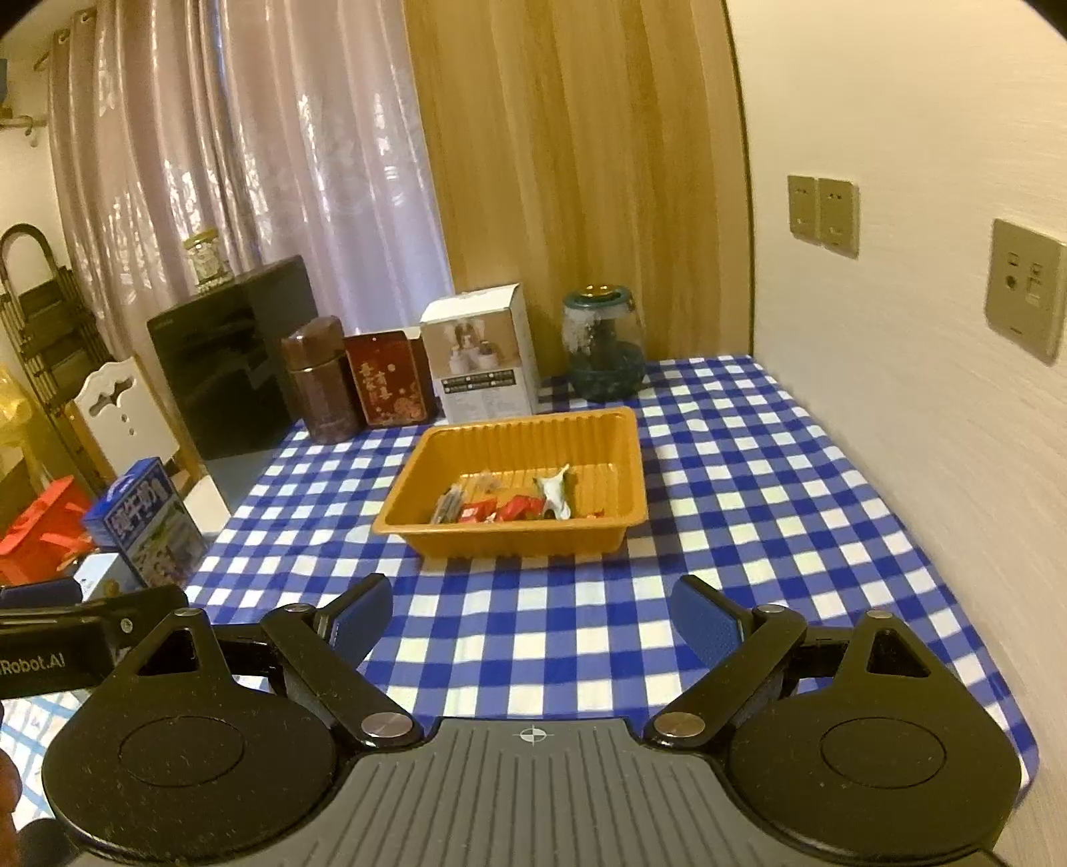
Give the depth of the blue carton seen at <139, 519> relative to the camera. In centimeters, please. 81.0 cm
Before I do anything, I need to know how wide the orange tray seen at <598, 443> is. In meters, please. 0.275 m
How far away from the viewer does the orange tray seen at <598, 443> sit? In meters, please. 0.623 m
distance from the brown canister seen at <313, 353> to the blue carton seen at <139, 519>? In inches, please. 22.6 in
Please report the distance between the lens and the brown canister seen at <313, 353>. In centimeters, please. 72.7 cm
